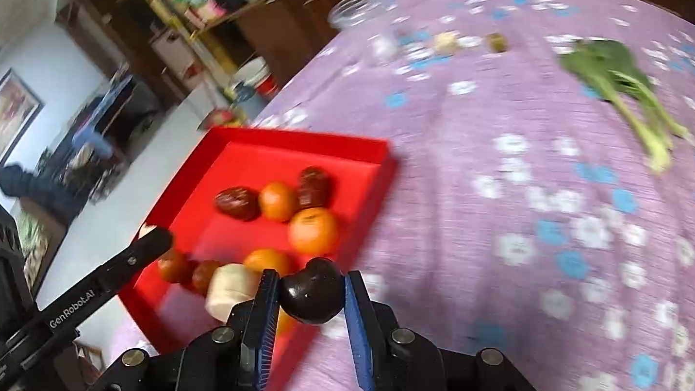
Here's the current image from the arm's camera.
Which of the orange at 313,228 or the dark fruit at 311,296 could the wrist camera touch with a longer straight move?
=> the orange
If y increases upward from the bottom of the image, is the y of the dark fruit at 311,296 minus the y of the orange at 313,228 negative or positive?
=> negative
